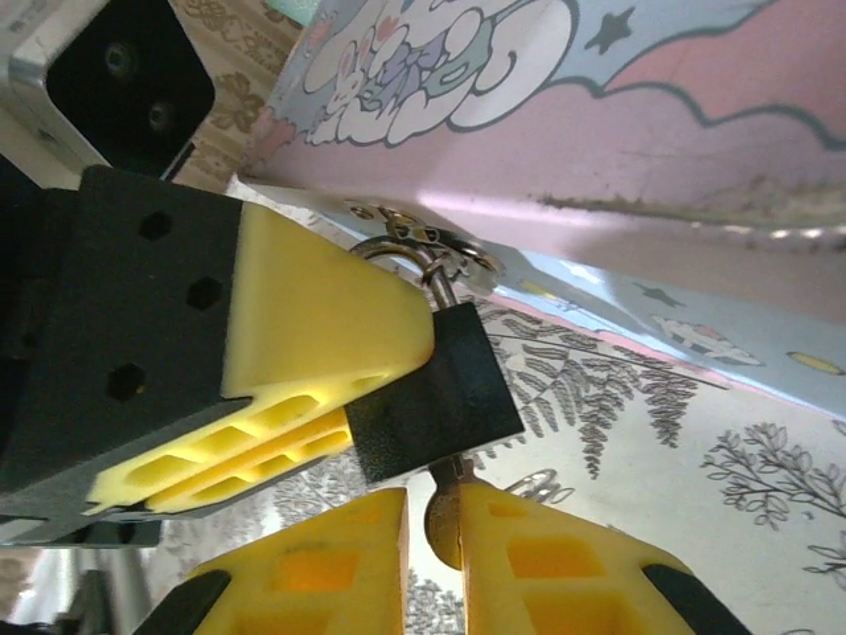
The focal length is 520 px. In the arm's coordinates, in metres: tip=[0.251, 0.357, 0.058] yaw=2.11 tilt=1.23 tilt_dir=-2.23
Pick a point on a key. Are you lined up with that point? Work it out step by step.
Key: at (446, 533)
Going straight down, the gripper lands at: (440, 515)
Error right in the picture ≈ -0.002 m
Error up in the picture ≈ -0.003 m
Picture right, in the arm's axes = (cos(yaw), sin(yaw)) = (cos(2.11), sin(2.11)) = (-0.513, 0.858)
Picture up, in the arm's axes = (-sin(yaw), cos(yaw)) = (-0.858, -0.513)
Move = error right × picture right + error up × picture up = -0.002 × (-0.513, 0.858) + (-0.003) × (-0.858, -0.513) = (0.004, 0.000) m
Goal = tip + move = (0.251, 0.357) + (0.004, 0.000) = (0.255, 0.357) m
Distance to move = √(0.004² + 0.000²) = 0.004 m
Lined up (within 0.02 m)? 0.004 < 0.02, so yes
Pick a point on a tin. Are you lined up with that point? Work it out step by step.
Tin: at (688, 147)
Going straight down, the gripper lands at: (440, 515)
Error right in the picture ≈ 0.065 m
Error up in the picture ≈ 0.016 m
Picture right, in the arm's axes = (cos(yaw), sin(yaw)) = (cos(2.11), sin(2.11)) = (-0.513, 0.858)
Picture up, in the arm's axes = (-sin(yaw), cos(yaw)) = (-0.858, -0.513)
Move = error right × picture right + error up × picture up = 0.065 × (-0.513, 0.858) + 0.016 × (-0.858, -0.513) = (-0.047, 0.048) m
Goal = tip + move = (0.251, 0.357) + (-0.047, 0.048) = (0.204, 0.405) m
Distance to move = √((-0.047)² + 0.048²) = 0.067 m
Lined up (within 0.02 m)? 0.067 ≥ 0.02, so no
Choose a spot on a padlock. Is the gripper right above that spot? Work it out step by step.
Padlock: at (436, 389)
Going straight down, the gripper lands at: (440, 515)
Error right in the picture ≈ 0.009 m
Error up in the picture ≈ 0.019 m
Picture right, in the arm's axes = (cos(yaw), sin(yaw)) = (cos(2.11), sin(2.11)) = (-0.513, 0.858)
Picture up, in the arm's axes = (-sin(yaw), cos(yaw)) = (-0.858, -0.513)
Move = error right × picture right + error up × picture up = 0.009 × (-0.513, 0.858) + 0.019 × (-0.858, -0.513) = (-0.021, -0.002) m
Goal = tip + move = (0.251, 0.357) + (-0.021, -0.002) = (0.230, 0.355) m
Distance to move = √((-0.021)² + (-0.002)²) = 0.021 m
Lined up (within 0.02 m)? 0.021 ≥ 0.02, so no
